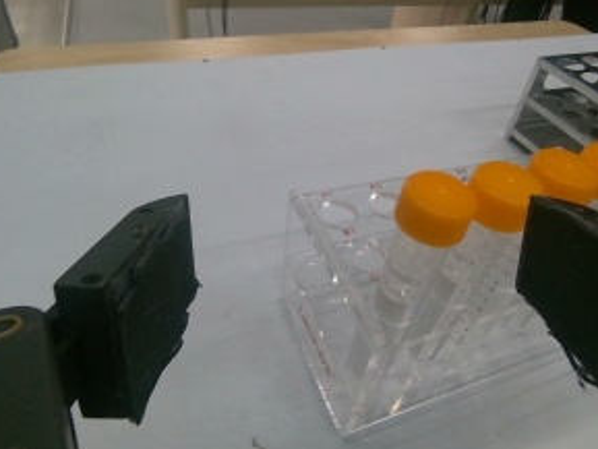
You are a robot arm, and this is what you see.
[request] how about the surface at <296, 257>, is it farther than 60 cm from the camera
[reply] no
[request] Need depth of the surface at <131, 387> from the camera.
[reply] Somewhere near 7 cm.
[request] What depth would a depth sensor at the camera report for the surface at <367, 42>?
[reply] Close to 56 cm.
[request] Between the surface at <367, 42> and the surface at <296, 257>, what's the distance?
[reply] Approximately 42 cm.
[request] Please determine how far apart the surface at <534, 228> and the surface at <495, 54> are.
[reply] 50 cm or so.
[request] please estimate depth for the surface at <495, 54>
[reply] It's roughly 52 cm from the lens.
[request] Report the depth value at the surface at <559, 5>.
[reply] About 143 cm from the camera.
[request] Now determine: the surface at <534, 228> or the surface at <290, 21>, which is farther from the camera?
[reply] The surface at <290, 21> is deeper.
